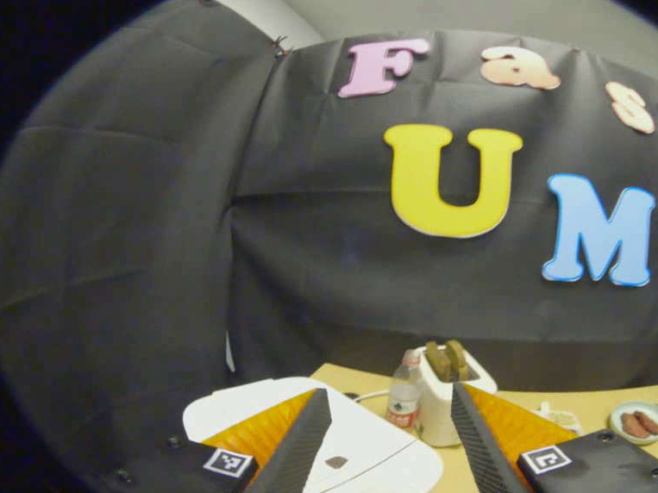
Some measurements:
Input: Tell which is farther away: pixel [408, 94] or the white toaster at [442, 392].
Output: Pixel [408, 94]
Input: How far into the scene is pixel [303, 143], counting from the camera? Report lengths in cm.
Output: About 80 centimeters
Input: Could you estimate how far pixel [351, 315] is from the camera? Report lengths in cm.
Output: About 73 centimeters
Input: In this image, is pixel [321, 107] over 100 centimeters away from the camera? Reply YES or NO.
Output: NO
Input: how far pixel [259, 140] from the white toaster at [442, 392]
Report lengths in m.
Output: About 0.98 meters
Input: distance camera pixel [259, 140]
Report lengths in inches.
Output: About 35 inches
